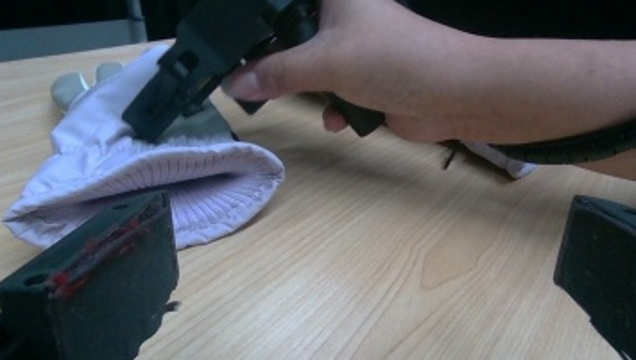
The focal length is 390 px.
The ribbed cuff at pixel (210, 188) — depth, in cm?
20.0 cm
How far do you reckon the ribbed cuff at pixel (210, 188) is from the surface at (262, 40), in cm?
8.4 cm
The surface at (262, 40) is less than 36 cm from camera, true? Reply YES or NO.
YES
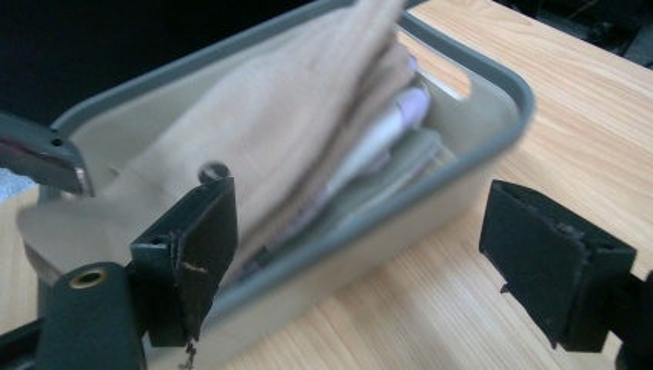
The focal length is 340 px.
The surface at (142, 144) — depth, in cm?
26.8 cm
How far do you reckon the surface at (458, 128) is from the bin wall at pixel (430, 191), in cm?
11.0 cm
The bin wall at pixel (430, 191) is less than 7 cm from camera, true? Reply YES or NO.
NO
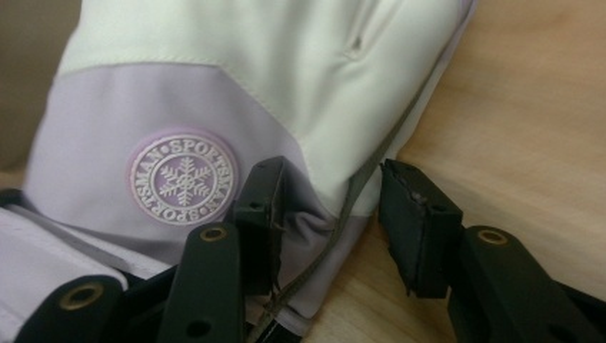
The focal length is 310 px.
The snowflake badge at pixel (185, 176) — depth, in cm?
9.3 cm
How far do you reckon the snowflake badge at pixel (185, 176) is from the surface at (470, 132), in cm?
10.1 cm
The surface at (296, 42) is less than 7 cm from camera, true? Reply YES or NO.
NO
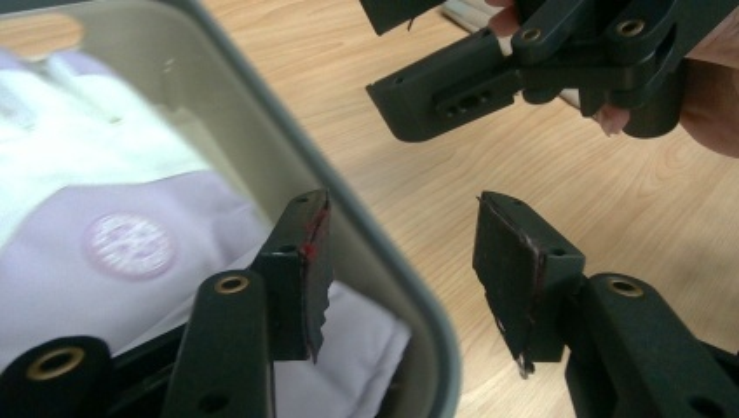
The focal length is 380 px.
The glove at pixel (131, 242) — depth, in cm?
14.1 cm
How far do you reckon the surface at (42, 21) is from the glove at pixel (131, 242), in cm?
14.1 cm
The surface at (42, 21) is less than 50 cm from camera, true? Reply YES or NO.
YES
